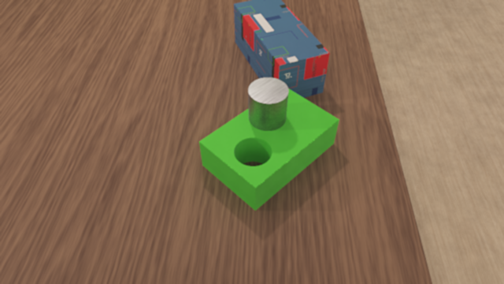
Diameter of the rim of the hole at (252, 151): 1.8 inches
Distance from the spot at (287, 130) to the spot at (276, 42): 6.0 inches
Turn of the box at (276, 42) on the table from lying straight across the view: 68 degrees
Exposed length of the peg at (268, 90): 1.8 inches
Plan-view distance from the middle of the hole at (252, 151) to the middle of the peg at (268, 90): 2.4 inches
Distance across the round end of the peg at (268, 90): 1.9 inches
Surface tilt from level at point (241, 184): 90 degrees
